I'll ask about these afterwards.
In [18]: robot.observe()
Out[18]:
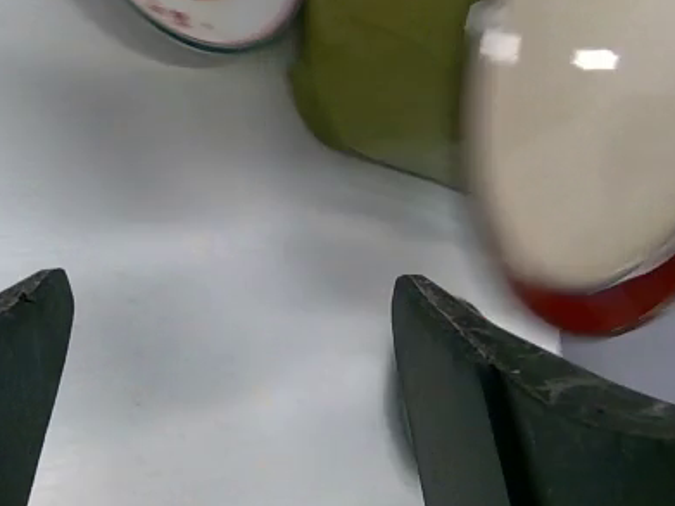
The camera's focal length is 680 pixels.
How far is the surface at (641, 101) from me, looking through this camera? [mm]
262 millimeters.
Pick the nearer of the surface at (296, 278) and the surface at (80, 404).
The surface at (80, 404).
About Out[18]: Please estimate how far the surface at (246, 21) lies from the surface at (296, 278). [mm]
170 millimeters.
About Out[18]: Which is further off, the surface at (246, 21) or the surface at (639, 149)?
The surface at (246, 21).
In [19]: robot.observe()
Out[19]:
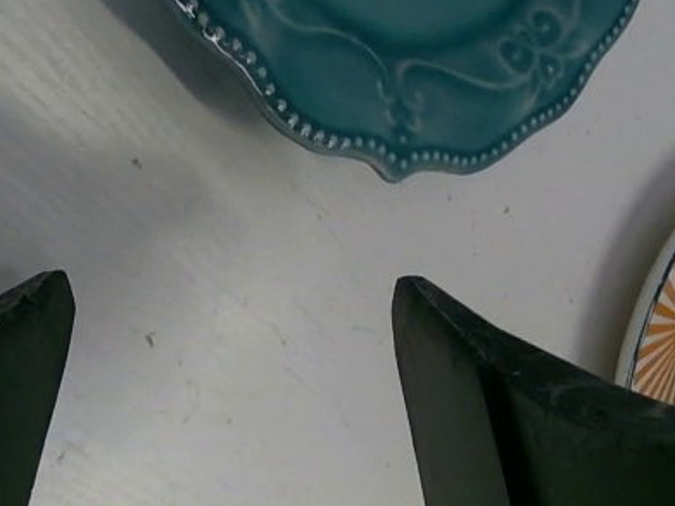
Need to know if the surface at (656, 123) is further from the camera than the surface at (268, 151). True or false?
True.
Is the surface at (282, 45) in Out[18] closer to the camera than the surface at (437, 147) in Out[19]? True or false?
False.
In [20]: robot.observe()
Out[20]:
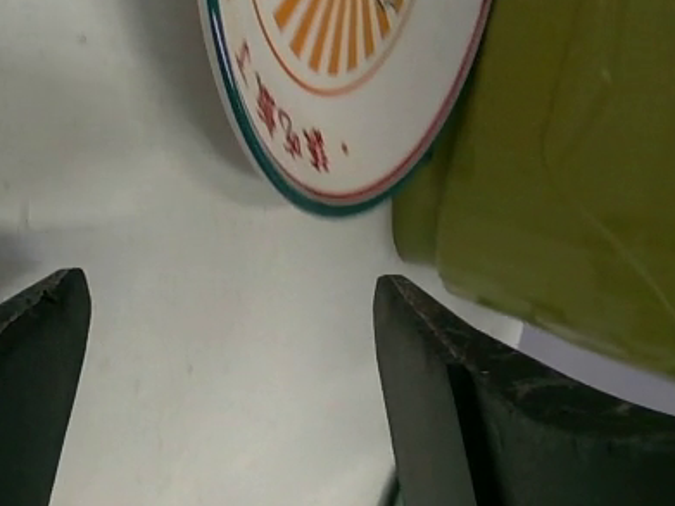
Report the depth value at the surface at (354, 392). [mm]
358 millimeters.
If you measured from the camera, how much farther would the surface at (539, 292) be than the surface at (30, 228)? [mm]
159 millimeters.
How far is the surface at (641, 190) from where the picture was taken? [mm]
272 millimeters.
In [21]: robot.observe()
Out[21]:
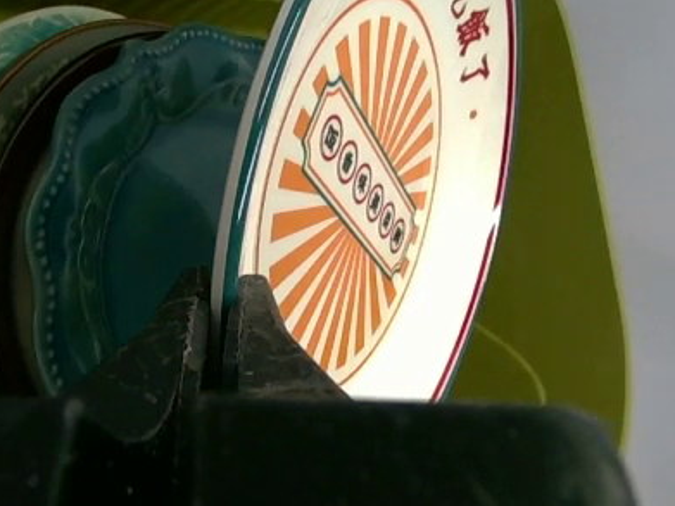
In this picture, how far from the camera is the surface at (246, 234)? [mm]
132 millimeters.
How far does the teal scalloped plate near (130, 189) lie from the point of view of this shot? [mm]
209 millimeters.
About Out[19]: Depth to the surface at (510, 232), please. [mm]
266 millimeters.
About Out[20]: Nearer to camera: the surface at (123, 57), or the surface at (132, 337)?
The surface at (123, 57).
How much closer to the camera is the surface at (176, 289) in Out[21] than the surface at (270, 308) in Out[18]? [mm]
302 millimeters.
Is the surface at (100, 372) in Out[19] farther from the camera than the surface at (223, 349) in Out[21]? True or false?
True.
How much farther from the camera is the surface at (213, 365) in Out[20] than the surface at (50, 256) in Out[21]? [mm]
37 millimeters.
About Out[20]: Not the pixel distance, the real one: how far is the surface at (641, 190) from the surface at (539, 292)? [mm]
60 millimeters.
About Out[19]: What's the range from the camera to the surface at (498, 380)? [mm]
91 millimeters.
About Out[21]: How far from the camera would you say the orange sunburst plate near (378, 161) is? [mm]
214 millimeters.
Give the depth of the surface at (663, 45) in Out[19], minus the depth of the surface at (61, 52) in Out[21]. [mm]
85 millimeters.
